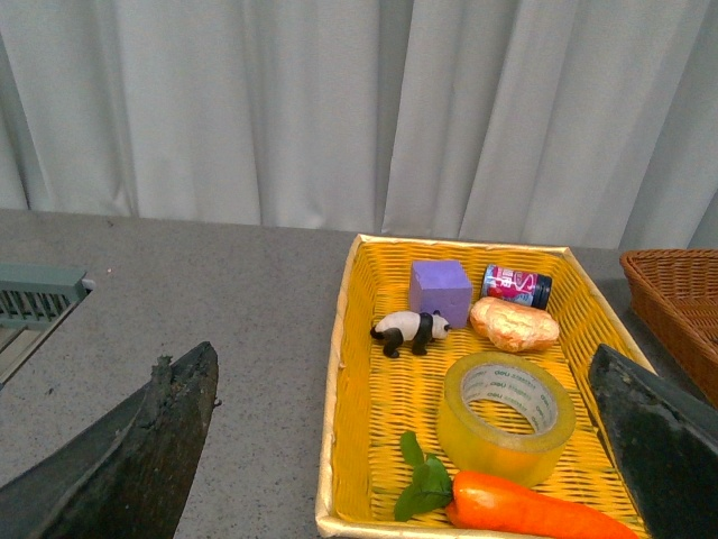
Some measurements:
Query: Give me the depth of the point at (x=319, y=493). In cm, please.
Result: Approx. 29 centimeters
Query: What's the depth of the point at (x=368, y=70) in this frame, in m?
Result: Approx. 0.60 meters
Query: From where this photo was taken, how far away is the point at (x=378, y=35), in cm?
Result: Approx. 58 centimeters
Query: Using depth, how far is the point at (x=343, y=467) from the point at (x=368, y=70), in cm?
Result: Approx. 50 centimeters
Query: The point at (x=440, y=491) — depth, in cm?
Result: Approx. 33 centimeters
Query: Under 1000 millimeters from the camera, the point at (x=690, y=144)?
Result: Yes
